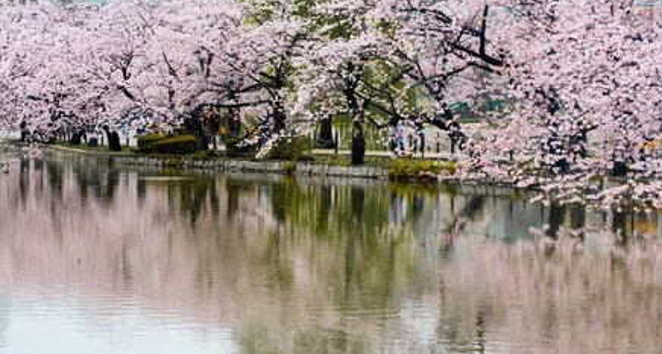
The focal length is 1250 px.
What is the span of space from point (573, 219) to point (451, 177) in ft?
22.8

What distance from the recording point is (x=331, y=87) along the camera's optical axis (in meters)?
37.0

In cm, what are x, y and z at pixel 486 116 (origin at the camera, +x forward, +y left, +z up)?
(3086, -385, 150)

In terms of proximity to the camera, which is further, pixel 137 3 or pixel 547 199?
pixel 137 3

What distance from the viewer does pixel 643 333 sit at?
1222 cm

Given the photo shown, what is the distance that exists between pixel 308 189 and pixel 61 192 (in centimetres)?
604

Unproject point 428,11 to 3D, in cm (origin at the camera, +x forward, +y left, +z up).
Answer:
(3244, -254, 429)

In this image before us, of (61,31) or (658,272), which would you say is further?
(61,31)

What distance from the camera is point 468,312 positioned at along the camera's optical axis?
43.2 feet

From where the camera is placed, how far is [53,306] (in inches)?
527

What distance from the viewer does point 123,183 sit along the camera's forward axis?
33.2 meters

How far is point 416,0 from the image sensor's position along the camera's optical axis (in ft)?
108

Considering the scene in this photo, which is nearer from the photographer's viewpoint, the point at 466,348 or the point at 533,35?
the point at 466,348

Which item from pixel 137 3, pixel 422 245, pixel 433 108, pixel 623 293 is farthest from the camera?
pixel 137 3

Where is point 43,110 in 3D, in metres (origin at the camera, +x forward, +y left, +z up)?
(47.73, 10.98, 2.55)

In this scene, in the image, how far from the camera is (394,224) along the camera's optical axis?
22.3 m

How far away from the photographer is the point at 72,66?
151 feet

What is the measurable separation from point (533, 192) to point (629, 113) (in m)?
6.01

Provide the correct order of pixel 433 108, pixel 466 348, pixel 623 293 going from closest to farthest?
pixel 466 348 → pixel 623 293 → pixel 433 108

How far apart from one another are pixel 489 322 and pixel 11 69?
125 ft

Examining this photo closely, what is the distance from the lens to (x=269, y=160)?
3936 centimetres

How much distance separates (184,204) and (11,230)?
574 centimetres

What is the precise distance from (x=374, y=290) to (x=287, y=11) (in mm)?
26494
